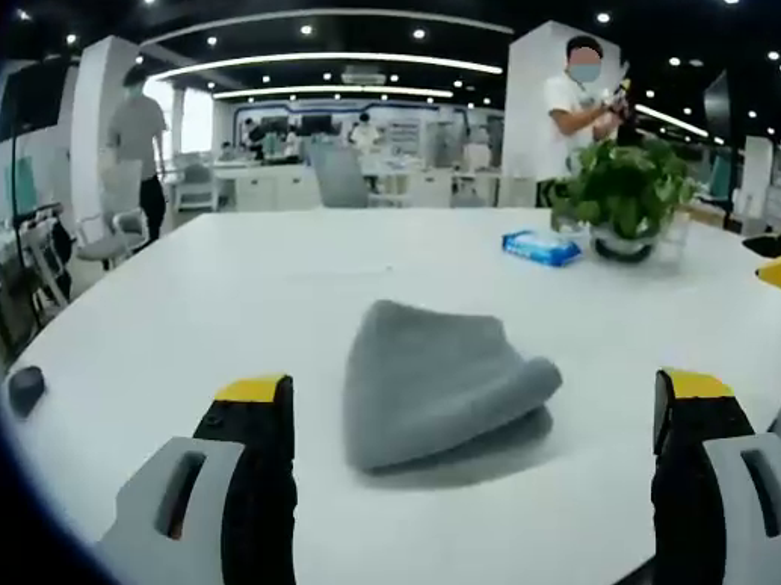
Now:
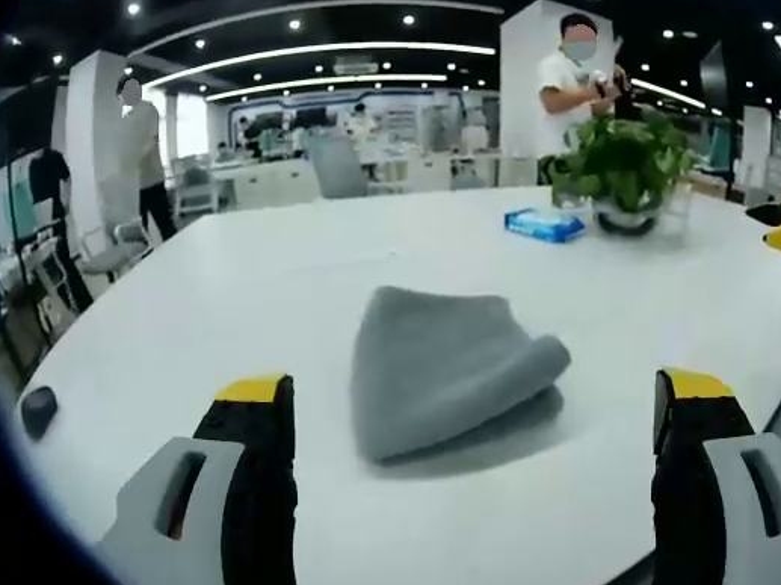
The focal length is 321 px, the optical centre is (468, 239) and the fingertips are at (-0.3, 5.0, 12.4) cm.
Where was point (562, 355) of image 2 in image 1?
[554, 377]
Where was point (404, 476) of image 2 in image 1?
[395, 487]
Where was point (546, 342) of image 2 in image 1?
[538, 363]
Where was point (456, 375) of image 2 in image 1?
[449, 391]
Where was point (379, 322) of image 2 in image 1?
[376, 335]
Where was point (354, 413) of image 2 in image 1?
[346, 422]
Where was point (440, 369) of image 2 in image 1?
[433, 384]
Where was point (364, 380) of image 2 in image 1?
[358, 390]
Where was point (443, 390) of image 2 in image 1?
[436, 405]
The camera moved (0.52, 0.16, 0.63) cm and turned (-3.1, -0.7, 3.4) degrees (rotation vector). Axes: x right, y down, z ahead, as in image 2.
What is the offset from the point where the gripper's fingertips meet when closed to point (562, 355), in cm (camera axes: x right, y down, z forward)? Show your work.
Match in image 1: (554, 377)
Lens distortion: small
With the camera's turn undone = (554, 377) rotated by (3.1, 0.7, -3.4) degrees = (564, 352)
Disparity in y = 352 - 355 = -3 px, too small to triangulate
Depth by eye ≈ 23.7 cm
Right of the camera ≈ 7.6 cm
Down from the camera ≈ 9.3 cm
From the fingertips = (right, down, depth) - fingertips = (7.6, 9.3, 23.7) - (-0.3, 5.0, 12.4) = (7.9, 4.3, 11.3) cm
Is that point where the fingertips would close? no
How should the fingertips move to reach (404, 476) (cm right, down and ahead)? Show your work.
Match in image 1: (395, 487)
Lens distortion: too large to triangulate
Depth by eye ≈ 18.2 cm
Right of the camera ≈ -4.6 cm
Down from the camera ≈ 17.1 cm
From the fingertips = (right, down, depth) - fingertips = (-4.6, 17.1, 18.2) - (-0.3, 5.0, 12.4) = (-4.3, 12.1, 5.8) cm
Is that point where the fingertips would close? no
